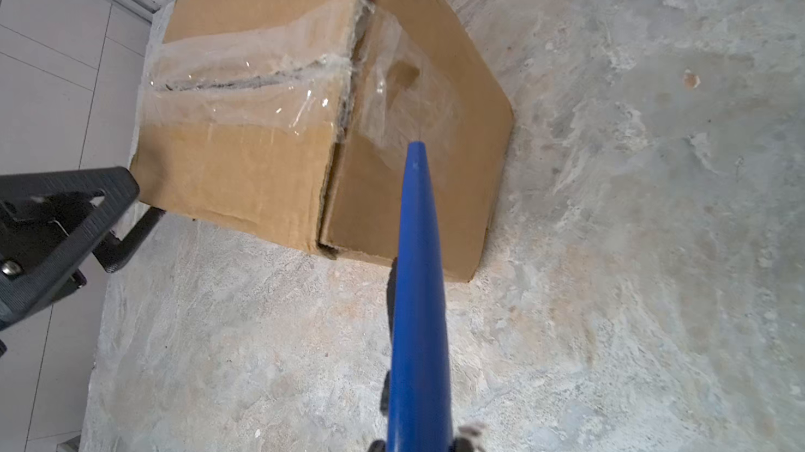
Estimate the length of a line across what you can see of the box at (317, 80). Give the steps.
Physical size ≈ 22.5 cm
Edge pixels: (161, 45), (512, 124)
Size in pixels = √((512 − 161)² + (124 − 45)²) = 360 px
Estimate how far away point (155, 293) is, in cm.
51.6
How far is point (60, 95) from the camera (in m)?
0.606
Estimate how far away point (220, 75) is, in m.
0.180
